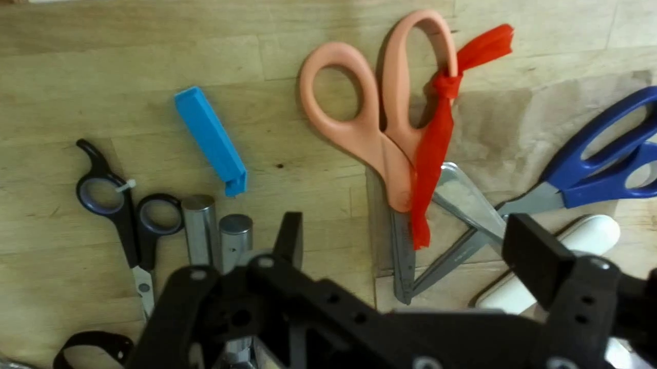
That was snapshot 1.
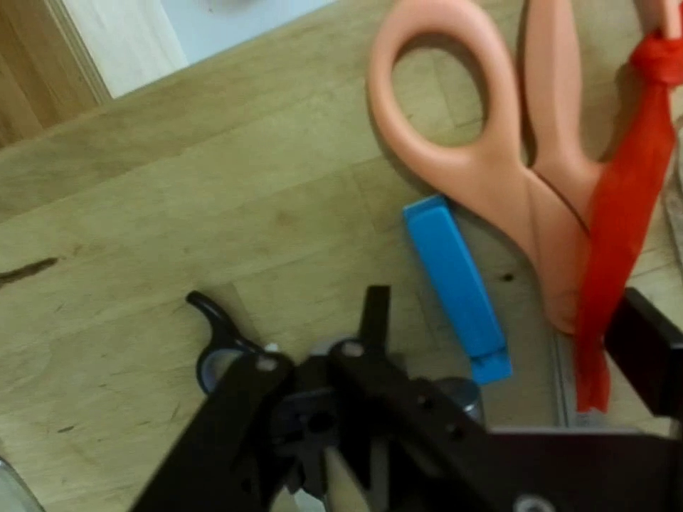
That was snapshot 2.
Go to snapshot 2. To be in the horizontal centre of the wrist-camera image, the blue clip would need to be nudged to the left.
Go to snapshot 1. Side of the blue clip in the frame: left.
